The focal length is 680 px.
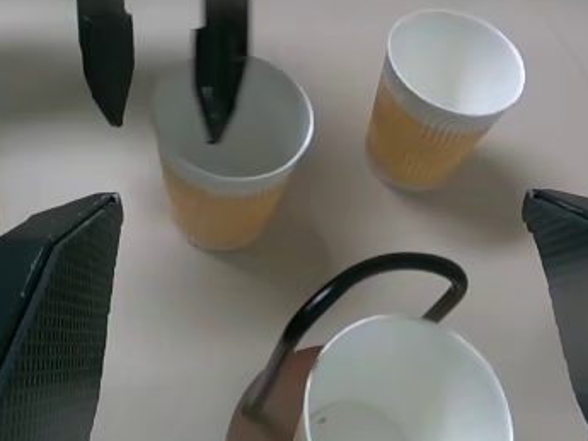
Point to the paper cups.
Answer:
(230, 160)

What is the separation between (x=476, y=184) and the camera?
40.3 centimetres

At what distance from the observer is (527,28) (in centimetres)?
47.7

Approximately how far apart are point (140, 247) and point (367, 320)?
0.147 m

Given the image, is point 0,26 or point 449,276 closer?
point 449,276

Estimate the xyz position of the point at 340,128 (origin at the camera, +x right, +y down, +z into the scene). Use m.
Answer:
(0.027, -0.055, 0.403)

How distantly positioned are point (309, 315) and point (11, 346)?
159mm

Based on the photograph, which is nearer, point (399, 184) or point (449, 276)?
point (449, 276)

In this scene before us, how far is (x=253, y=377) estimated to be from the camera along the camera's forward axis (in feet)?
1.064

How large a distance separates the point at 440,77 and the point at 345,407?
0.612 ft

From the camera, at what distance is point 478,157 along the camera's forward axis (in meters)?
0.413

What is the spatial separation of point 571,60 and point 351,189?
203mm

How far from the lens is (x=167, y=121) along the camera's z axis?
0.983 ft

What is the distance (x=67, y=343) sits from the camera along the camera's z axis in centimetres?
7.7

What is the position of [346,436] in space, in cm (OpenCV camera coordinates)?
(2.3, 9.7, 31.6)

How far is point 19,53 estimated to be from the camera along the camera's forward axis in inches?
15.40

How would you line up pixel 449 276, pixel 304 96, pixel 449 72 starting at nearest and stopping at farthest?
pixel 449 276
pixel 304 96
pixel 449 72

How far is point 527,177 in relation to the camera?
1.354 feet
